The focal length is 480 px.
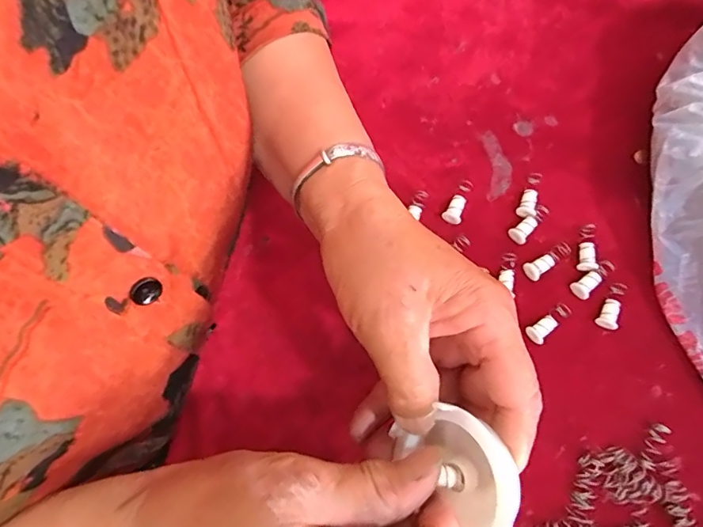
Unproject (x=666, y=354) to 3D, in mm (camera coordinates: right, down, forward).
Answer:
(181, 53, 276)

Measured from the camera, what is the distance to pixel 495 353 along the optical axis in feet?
0.616

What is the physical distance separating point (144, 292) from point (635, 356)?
266 millimetres

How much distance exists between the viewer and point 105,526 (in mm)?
184

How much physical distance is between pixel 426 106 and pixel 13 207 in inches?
9.35

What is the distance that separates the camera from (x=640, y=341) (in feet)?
0.917

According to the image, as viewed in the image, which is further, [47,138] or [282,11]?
[282,11]

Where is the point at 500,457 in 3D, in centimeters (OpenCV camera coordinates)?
(5.6, 7.3, 17.9)

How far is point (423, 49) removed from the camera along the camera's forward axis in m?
0.317

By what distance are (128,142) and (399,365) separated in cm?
13.1

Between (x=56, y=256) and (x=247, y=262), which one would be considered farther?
(x=247, y=262)

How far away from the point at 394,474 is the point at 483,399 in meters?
0.053

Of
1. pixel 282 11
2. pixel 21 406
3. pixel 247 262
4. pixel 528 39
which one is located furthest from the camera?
pixel 528 39

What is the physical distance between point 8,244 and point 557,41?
1.066ft

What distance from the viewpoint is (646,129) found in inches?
11.93

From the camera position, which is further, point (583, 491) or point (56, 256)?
point (583, 491)

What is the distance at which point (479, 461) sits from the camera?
20.0 cm

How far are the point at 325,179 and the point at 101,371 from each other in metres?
0.122

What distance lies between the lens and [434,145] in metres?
0.307

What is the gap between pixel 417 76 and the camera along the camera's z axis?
31.4 centimetres

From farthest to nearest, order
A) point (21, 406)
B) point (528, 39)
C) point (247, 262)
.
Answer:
point (528, 39) → point (247, 262) → point (21, 406)

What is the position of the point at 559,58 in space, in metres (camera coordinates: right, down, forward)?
(0.135, -0.134, 0.312)

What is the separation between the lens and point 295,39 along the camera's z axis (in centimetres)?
24.4
